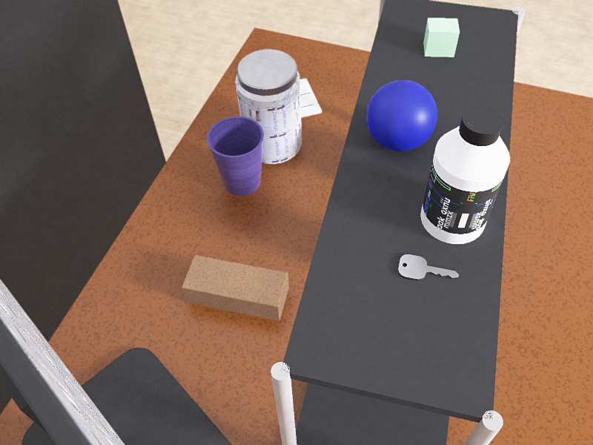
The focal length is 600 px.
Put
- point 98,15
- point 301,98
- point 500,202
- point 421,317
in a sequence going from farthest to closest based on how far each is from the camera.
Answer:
point 98,15 > point 301,98 > point 500,202 > point 421,317

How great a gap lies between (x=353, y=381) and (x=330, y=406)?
229mm

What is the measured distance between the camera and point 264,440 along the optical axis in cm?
66.0

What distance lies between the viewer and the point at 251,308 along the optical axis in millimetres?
734

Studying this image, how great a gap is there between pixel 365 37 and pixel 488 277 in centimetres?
199.7

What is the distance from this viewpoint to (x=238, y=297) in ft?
2.371

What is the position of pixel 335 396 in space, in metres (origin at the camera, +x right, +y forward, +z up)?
(0.044, 0.676, -0.195)

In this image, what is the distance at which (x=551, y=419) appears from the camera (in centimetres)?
66.5

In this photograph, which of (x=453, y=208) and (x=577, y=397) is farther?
(x=577, y=397)

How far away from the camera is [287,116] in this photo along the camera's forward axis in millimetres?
825

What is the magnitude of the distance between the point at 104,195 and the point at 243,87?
64.4 cm

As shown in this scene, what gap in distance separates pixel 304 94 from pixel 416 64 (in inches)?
13.35

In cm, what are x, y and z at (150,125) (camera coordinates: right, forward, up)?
(-34.7, 143.4, 23.1)

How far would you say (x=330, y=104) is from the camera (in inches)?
38.26

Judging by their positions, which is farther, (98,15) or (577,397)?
(98,15)

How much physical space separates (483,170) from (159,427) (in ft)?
1.458

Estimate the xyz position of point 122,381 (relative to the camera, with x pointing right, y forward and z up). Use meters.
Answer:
(-0.200, 0.694, -0.183)

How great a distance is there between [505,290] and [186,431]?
42.3 cm

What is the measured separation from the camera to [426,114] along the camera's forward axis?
0.548 m

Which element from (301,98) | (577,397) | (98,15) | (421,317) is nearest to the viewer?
(421,317)

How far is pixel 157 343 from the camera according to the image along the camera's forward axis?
73.1 cm

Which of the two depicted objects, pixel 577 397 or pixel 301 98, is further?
pixel 301 98

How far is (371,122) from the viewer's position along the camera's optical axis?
0.564m
